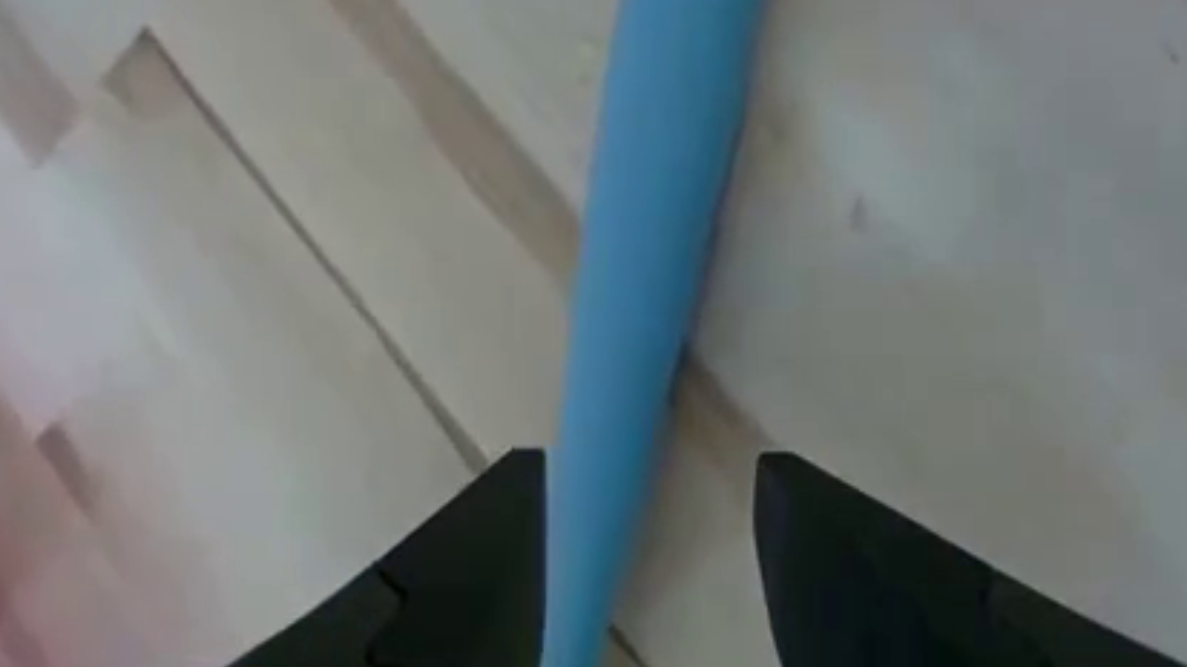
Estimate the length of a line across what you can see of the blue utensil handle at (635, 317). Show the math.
Physical span ≈ 1.9 cm
Edges: (572, 307), (688, 327)
Span in the image = √((688 - 572)² + (327 - 307)²) = 118 px
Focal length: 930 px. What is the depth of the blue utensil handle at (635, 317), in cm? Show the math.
Distance from the camera = focal length · physical span / span in the image = 930 · 1.9 / 118 = 15.0 cm
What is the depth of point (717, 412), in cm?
15.7
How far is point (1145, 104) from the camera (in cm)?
13.3
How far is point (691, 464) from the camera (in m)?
0.159
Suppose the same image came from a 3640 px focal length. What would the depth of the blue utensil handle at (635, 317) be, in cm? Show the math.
Distance from the camera = focal length · physical span / span in the image = 3640 · 1.9 / 118 = 58.6 cm
